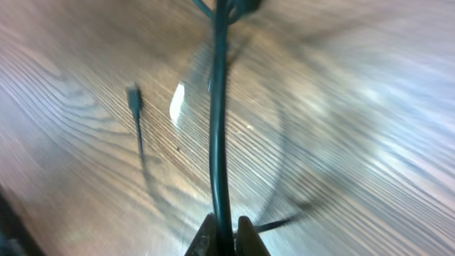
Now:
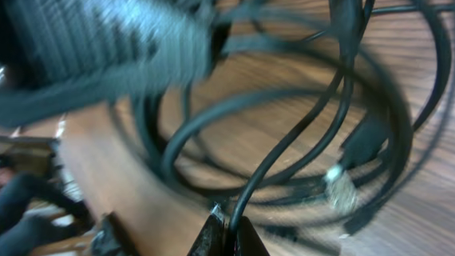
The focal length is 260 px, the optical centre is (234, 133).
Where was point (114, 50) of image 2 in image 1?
moved
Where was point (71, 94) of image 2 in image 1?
moved
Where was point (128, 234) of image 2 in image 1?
[11, 207]
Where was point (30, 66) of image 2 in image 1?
moved
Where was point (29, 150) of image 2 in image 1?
out of view
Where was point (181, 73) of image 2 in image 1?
moved
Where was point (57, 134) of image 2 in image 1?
out of view
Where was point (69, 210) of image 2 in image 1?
out of view
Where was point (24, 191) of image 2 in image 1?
out of view
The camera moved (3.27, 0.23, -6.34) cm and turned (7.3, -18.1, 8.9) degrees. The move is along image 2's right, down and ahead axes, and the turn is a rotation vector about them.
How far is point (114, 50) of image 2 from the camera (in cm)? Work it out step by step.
Same point in image 1: it moved, so can't triangulate
Depth ~ 7.3 cm
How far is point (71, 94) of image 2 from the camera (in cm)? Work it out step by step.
Same point in image 1: it moved, so can't triangulate
Depth ~ 8.0 cm
